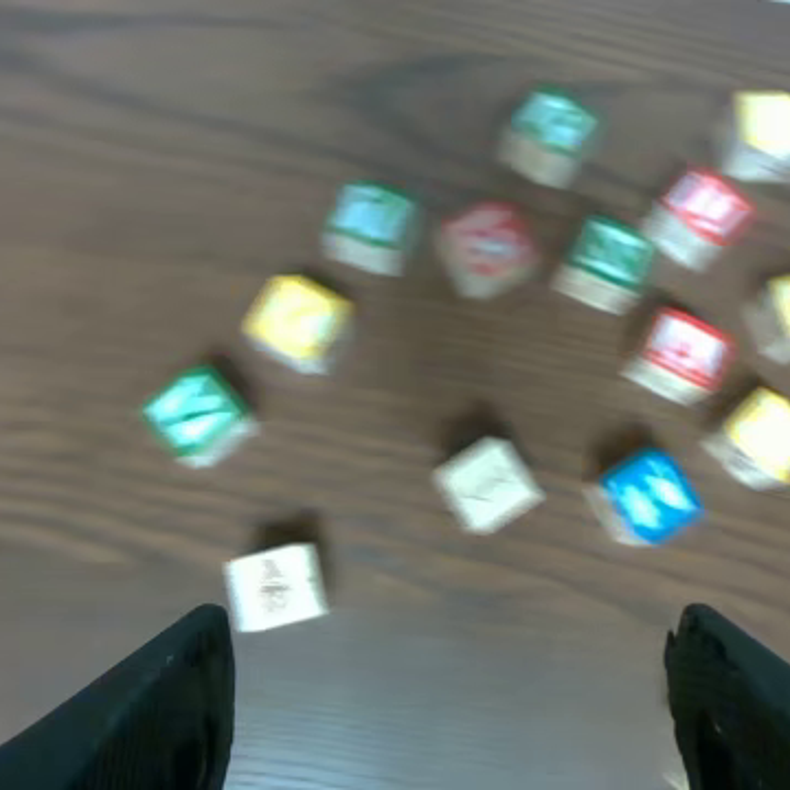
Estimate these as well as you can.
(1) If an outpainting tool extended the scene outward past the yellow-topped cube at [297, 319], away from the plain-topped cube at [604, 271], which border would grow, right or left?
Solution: Left
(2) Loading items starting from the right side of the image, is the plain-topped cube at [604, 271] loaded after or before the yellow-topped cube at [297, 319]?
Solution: Before
